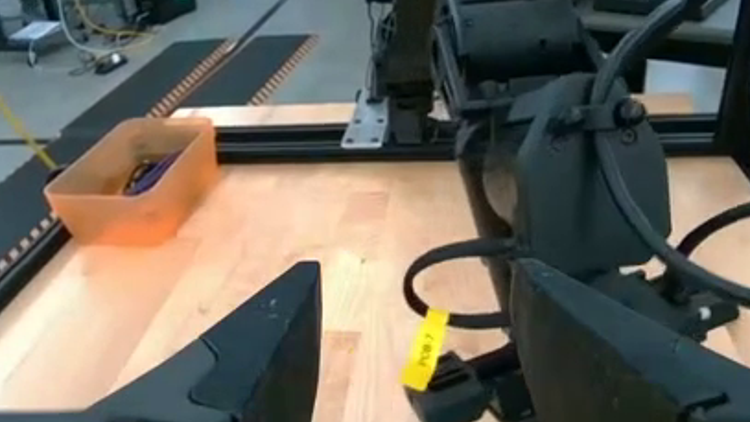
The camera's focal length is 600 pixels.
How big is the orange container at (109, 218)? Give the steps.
Actual span ≈ 20.1 cm
Edge pixels: (76, 238), (211, 124)
Span in pixels = √((211 - 76)² + (238 - 124)²) = 177 px
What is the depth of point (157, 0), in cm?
469.5
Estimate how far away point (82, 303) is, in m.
0.557
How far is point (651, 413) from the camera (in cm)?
6.3
